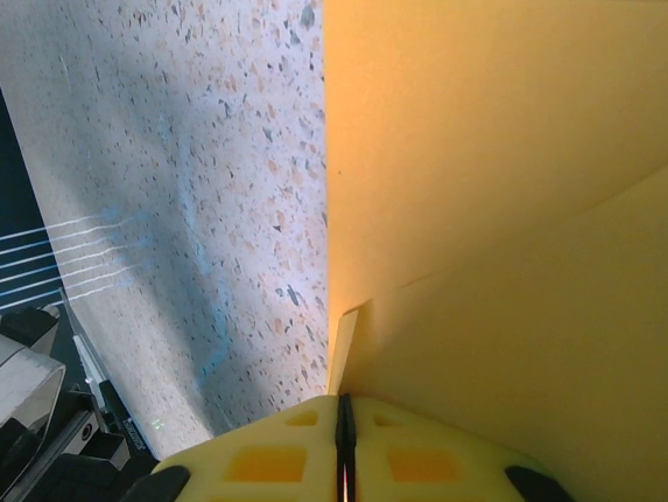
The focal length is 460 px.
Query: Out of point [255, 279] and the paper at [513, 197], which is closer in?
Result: It looks like the paper at [513, 197] is nearer.
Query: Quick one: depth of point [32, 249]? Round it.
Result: Roughly 0.58 metres.
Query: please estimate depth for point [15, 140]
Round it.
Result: I'd say 0.51 metres.
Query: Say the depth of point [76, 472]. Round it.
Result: Depth: 0.14 metres.
